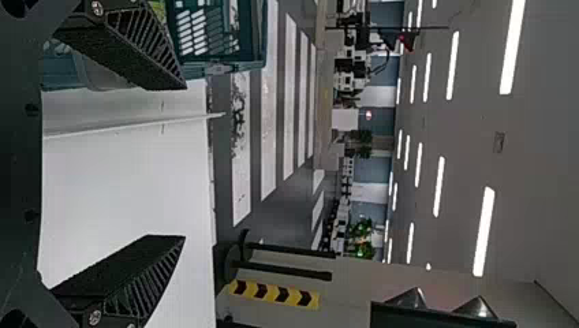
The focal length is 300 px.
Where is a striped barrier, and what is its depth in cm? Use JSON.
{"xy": [258, 291], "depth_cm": 252.6}
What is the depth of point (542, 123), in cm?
274.7
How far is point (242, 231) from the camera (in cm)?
284.1
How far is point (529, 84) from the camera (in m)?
3.02
